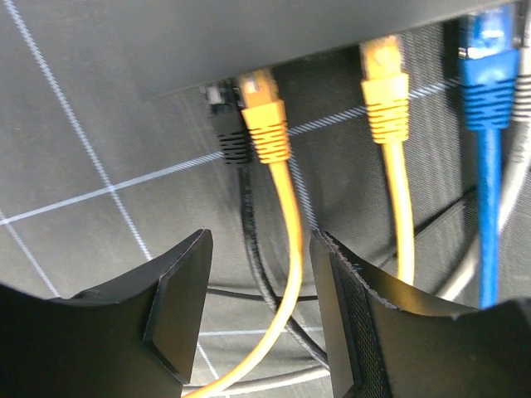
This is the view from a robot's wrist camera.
Laterally, the yellow connector at (384, 86) lies away from the gripper tips by 4.1 cm to the right.
Ignoring sideways offset, the yellow connector at (384, 86) is ahead of the fingertips along the approach axis by 1.2 cm.
